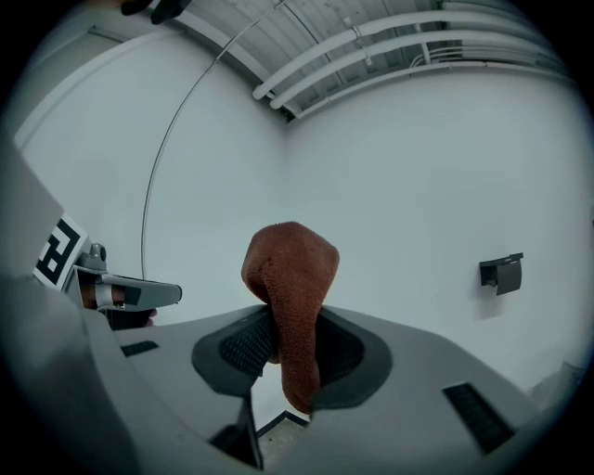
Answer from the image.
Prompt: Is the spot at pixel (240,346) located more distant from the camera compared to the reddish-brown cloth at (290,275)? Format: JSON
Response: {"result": false}

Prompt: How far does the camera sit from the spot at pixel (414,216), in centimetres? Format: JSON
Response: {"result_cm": 54.3}

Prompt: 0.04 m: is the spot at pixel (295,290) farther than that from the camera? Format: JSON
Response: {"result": true}

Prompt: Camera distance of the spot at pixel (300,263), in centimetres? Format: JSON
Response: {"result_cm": 9.4}

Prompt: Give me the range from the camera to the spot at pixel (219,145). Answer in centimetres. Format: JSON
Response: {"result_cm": 62.6}

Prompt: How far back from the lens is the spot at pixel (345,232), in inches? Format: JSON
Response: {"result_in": 29.1}

